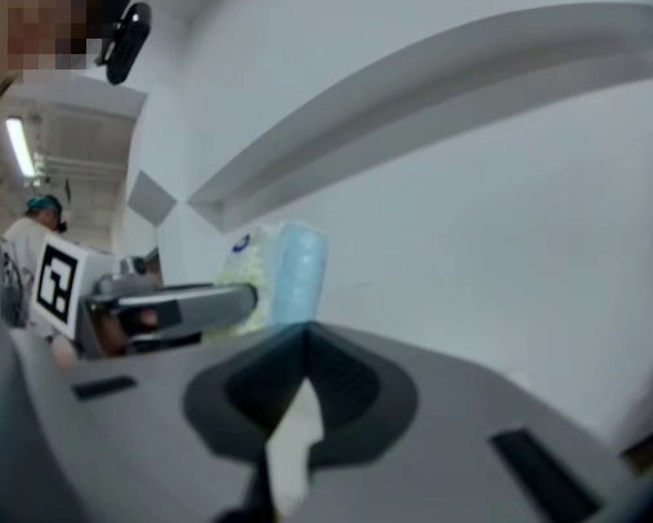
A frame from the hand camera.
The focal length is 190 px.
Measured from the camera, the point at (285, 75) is 32.8 cm away.
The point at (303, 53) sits 29.6 cm from the camera.
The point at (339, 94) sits 32.1 cm from the camera.
